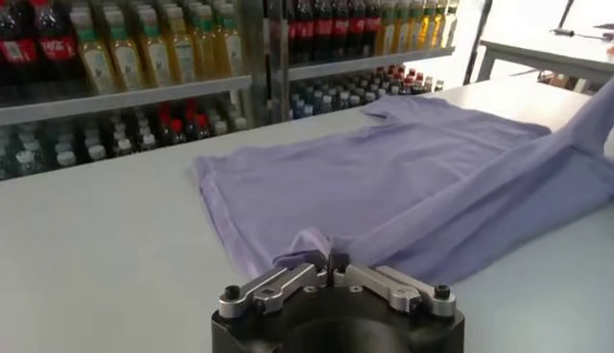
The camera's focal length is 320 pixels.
Q1. Camera-wise, pixel (557, 31) or pixel (335, 138), which is closer?
A1. pixel (335, 138)

Q2. How far apart are pixel (559, 220) and pixel (238, 154) in real space, point to point, in centimeters? Just the number.
A2. 39.1

Q3. How far off is pixel (189, 100) from whoever took this picture, in centimeters? Just the number.
A3. 109.0

Q4. Work out how far pixel (559, 220) is from the camera's viewpoint. [centimeters] Just the number.
A4. 34.5

Q5. What's the camera's distance to pixel (568, 115), in centimeters? Just the number.
A5. 60.9

